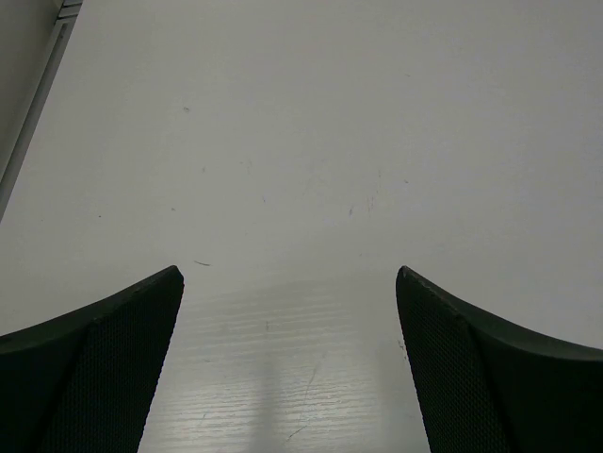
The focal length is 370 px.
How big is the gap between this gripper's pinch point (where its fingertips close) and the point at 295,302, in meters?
0.094

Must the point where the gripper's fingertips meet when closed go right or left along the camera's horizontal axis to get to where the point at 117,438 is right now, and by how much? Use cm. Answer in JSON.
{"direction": "left", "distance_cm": 4.3}

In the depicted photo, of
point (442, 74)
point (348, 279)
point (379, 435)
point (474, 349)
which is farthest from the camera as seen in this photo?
point (442, 74)

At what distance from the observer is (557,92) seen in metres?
0.310

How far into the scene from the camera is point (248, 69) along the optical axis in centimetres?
36.6

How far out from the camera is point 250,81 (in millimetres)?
355

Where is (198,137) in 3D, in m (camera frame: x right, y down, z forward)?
(-0.091, -0.081, 0.324)

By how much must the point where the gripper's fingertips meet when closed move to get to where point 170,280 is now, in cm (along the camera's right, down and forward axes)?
(-4.2, 0.2, -1.5)

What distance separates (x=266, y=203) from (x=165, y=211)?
7.9 centimetres

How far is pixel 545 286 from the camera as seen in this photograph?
228 millimetres

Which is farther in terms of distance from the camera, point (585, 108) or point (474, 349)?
point (585, 108)

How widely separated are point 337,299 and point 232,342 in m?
0.071

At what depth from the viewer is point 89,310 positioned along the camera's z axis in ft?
0.318

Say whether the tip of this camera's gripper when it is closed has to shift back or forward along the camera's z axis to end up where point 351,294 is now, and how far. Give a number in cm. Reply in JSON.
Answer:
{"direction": "forward", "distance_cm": 8.8}

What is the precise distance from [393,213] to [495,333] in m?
0.189

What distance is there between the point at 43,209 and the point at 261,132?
0.190 metres

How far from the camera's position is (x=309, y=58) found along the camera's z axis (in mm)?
364

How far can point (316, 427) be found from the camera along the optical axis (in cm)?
20.1

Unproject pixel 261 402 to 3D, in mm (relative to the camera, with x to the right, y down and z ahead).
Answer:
(-23, 98, 210)

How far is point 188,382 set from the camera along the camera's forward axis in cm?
22.0

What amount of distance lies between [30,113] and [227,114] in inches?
9.12

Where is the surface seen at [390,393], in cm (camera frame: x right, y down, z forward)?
(5.0, 9.1, 20.7)

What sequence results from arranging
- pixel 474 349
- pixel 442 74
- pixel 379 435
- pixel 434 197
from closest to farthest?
1. pixel 474 349
2. pixel 379 435
3. pixel 434 197
4. pixel 442 74

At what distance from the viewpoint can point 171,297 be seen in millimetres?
136

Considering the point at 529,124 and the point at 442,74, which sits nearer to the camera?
the point at 529,124

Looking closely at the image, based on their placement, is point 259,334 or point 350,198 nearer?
point 259,334

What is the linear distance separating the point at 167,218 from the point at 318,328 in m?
0.144
